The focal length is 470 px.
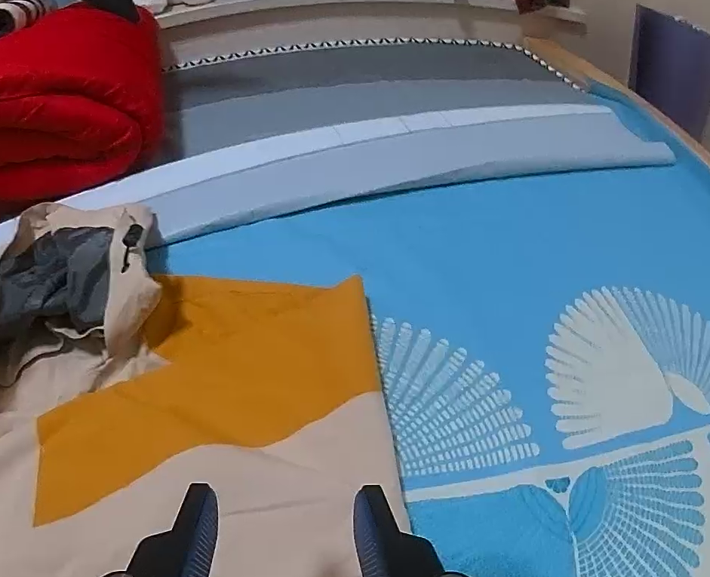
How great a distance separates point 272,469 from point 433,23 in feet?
3.328

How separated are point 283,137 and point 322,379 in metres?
0.390

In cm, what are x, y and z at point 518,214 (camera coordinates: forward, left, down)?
(48.8, -18.0, -8.5)

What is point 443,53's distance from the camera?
90.6 centimetres

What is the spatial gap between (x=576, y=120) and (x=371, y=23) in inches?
19.91

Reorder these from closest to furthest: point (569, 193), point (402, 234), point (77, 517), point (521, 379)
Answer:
1. point (77, 517)
2. point (521, 379)
3. point (402, 234)
4. point (569, 193)

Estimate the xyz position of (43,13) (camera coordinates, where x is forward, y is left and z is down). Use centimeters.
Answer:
(50.8, 43.9, -45.7)

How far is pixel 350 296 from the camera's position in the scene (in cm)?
35.1

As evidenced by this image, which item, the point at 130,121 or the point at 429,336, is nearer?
the point at 429,336

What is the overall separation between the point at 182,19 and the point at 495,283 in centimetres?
83.9

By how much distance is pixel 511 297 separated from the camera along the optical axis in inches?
15.63

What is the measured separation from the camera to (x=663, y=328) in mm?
376

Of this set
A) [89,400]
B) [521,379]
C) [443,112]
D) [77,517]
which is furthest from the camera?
[443,112]

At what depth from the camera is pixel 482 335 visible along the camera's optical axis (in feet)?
1.202

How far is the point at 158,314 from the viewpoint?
35.3 centimetres

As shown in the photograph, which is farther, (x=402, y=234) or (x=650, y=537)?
(x=402, y=234)

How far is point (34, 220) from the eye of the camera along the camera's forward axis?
0.452 m

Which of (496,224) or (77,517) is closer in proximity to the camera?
(77,517)

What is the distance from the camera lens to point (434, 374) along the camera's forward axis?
1.111ft

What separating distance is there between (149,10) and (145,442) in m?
0.921

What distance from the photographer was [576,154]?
57.2cm

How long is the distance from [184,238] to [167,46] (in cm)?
65.7

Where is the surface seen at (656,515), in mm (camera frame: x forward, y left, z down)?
(252, -223, 143)
